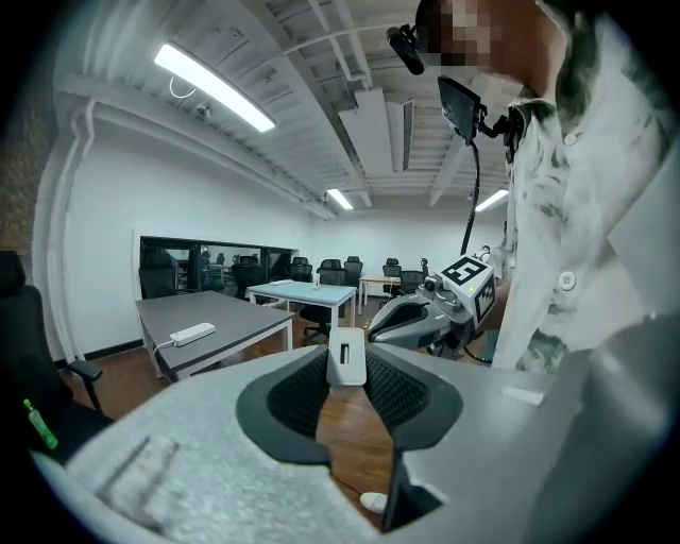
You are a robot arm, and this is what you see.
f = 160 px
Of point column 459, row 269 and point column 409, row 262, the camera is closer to point column 459, row 269.
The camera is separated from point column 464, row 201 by 3.35 m.
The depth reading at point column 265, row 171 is 2.01 m.
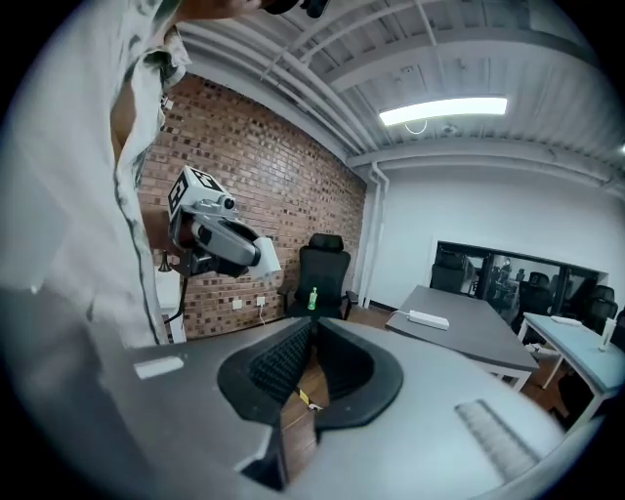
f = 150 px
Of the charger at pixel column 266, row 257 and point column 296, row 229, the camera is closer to the charger at pixel column 266, row 257.
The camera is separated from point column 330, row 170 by 1.87 m.
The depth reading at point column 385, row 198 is 2.25 m.
